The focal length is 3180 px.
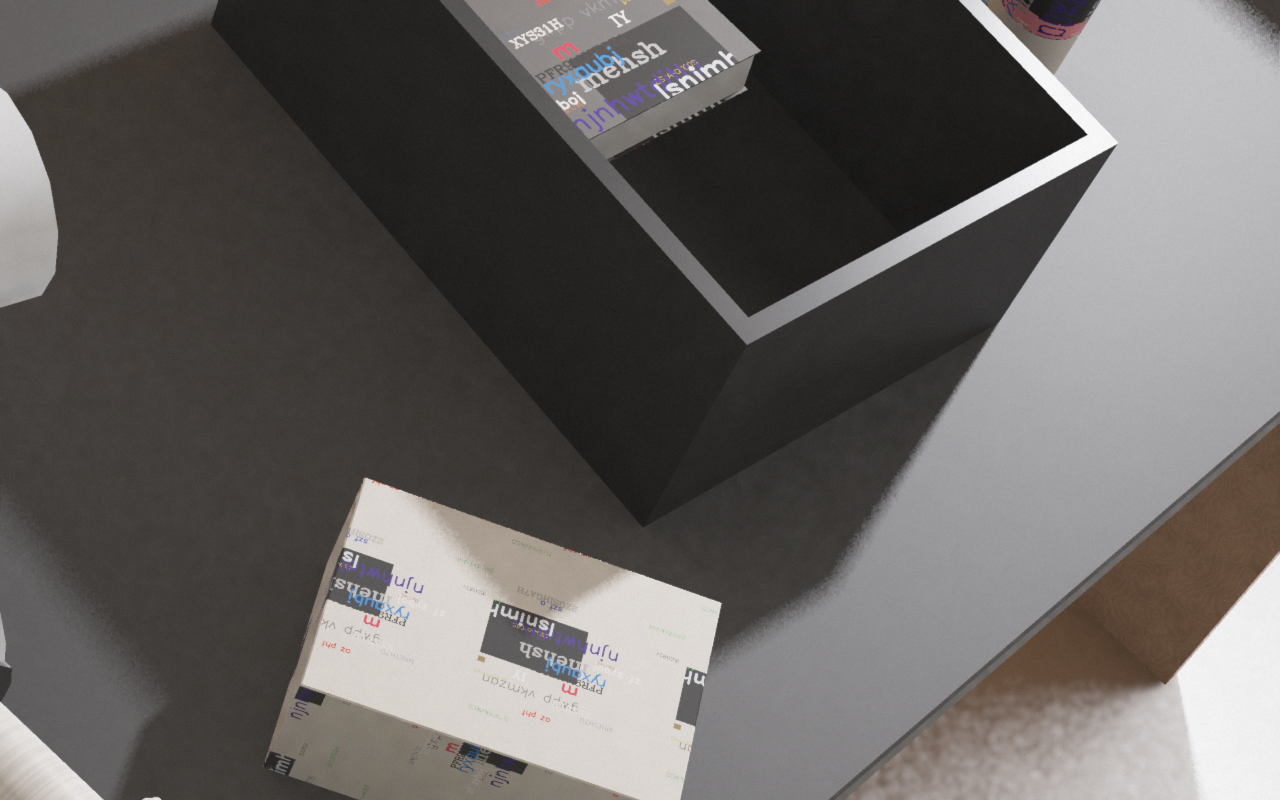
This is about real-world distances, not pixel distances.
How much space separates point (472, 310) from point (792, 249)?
0.221 metres

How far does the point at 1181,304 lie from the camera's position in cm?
197.3

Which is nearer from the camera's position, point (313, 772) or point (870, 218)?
point (313, 772)

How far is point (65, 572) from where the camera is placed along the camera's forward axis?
160.7 cm

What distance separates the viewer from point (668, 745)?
156.1 centimetres

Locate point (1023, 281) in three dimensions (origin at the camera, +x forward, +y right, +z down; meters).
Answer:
(1.879, 0.226, -0.070)

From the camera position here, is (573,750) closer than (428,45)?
Yes

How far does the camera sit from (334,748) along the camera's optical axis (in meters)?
1.551

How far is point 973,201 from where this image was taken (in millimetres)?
1722

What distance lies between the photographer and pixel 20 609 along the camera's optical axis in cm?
158.6

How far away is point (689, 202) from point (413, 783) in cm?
46.8

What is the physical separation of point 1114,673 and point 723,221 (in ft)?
3.561

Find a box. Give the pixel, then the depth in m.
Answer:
(488, 666), 1.555 m

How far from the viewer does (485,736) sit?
1531 mm

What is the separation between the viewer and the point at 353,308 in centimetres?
176.5

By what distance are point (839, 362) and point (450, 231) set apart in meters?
0.227

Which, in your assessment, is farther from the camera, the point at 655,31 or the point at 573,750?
the point at 655,31

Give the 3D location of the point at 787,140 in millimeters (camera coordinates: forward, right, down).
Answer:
(1944, 90, -158)
